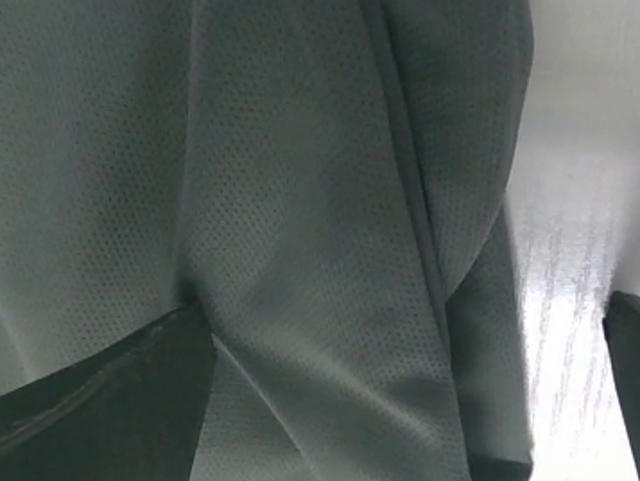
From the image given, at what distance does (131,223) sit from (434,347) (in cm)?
7.2

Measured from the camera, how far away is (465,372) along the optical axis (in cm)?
16.7

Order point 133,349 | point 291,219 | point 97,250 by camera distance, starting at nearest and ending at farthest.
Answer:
point 133,349, point 291,219, point 97,250

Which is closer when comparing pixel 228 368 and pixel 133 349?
pixel 133 349

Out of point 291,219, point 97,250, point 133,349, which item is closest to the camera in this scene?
point 133,349

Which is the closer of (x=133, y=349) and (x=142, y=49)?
(x=133, y=349)

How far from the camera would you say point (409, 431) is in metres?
0.159

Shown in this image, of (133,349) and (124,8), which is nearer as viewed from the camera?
(133,349)

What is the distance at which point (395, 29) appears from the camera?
0.415 feet

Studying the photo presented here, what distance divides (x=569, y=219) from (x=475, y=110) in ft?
0.132

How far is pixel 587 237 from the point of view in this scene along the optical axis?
15.4 centimetres

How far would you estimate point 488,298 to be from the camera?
16.1 centimetres

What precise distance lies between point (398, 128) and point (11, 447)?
0.084m

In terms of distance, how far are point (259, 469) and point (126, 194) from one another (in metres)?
0.075

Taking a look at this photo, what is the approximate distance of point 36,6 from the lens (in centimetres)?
15.0

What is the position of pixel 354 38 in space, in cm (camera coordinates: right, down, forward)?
(0.6, -3.6, 12.4)

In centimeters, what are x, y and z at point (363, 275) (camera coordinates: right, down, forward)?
(0.9, 0.7, 14.4)

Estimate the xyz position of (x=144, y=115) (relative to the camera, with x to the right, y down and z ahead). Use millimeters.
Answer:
(-37, -26, 153)

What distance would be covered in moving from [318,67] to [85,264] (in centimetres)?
7.4

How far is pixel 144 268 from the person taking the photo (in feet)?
0.535

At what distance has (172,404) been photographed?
128 mm

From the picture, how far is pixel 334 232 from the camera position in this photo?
14.1 cm

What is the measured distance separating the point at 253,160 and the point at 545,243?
0.070 metres
